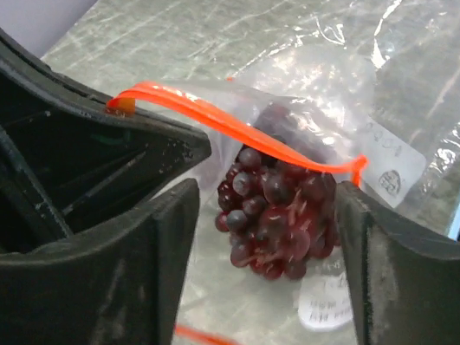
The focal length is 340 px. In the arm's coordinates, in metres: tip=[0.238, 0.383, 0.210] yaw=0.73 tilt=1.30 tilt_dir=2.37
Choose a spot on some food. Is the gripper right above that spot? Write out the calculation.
Food: pixel (276, 215)
Going straight down, the gripper lands at: (311, 227)
Error right in the image ≈ -0.024 m
Error up in the image ≈ 0.008 m
Image right, in the arm's axes = (cos(yaw), sin(yaw)) = (cos(0.73), sin(0.73)) = (0.745, 0.667)
Image up, in the arm's axes = (-sin(yaw), cos(yaw)) = (-0.667, 0.745)
Move = error right × image right + error up × image up = -0.024 × (0.745, 0.667) + 0.008 × (-0.667, 0.745) = (-0.023, -0.010) m
Goal = tip + move = (0.238, 0.383) + (-0.023, -0.010) = (0.215, 0.373) m
Distance to move = √((-0.023)² + (-0.010)²) = 0.025 m
Lined up (within 0.02 m)? 0.025 ≥ 0.02, so no
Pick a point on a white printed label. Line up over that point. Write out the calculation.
White printed label: pixel (396, 167)
Going straight down, the gripper lands at: (311, 227)
Error right in the image ≈ 0.074 m
Error up in the image ≈ 0.068 m
Image right, in the arm's axes = (cos(yaw), sin(yaw)) = (cos(0.73), sin(0.73)) = (0.745, 0.667)
Image up, in the arm's axes = (-sin(yaw), cos(yaw)) = (-0.667, 0.745)
Move = error right × image right + error up × image up = 0.074 × (0.745, 0.667) + 0.068 × (-0.667, 0.745) = (0.010, 0.100) m
Goal = tip + move = (0.238, 0.383) + (0.010, 0.100) = (0.248, 0.483) m
Distance to move = √(0.010² + 0.100²) = 0.100 m
Lined up before the move (within 0.02 m)? 0.100 ≥ 0.02, so no
